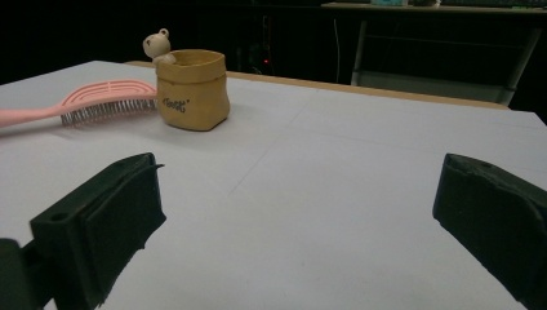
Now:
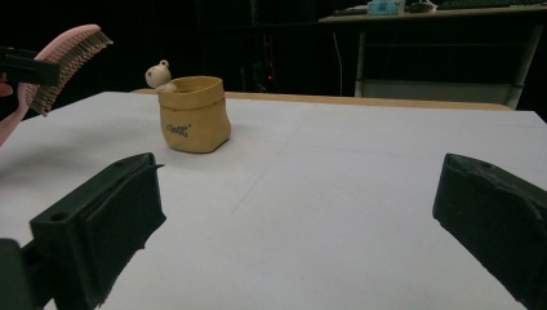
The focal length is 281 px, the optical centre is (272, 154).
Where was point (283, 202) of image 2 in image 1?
[282, 186]
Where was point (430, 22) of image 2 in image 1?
[432, 17]
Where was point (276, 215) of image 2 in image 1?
[276, 198]
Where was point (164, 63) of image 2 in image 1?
[164, 32]
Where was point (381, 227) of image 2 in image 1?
[382, 217]
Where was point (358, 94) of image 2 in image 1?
[354, 85]
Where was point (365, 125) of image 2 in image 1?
[367, 115]
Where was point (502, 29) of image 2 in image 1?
[501, 30]
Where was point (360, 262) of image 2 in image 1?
[361, 251]
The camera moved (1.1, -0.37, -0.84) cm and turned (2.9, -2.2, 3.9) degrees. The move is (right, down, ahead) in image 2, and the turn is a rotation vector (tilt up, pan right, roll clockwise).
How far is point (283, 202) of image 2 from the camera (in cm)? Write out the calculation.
Same point in image 1: (282, 186)
Lens distortion: small
With the camera's turn undone = (282, 186) rotated by (-2.9, 2.2, -3.9) degrees = (296, 199)
Shift in x = 296 - 283 = 13 px
Pixels from centre = 296 - 272 = 24 px
Depth = (focal length * move right - pixels from centre * move ahead) / shift = (281 * 1.1 - 24 * (-0.84)) / 13 = (309.1 - (-20.16)) / 13 = 329.26 / 13 = 25.3 cm
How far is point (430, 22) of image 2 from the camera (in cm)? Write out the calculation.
Same point in image 1: (432, 17)
Lens distortion: small
With the camera's turn undone = (432, 17) rotated by (-2.9, 2.2, -3.9) degrees = (433, 21)
Shift in x = 433 - 430 = 3 px, too small to triangulate
Depth ~ 97.0 cm
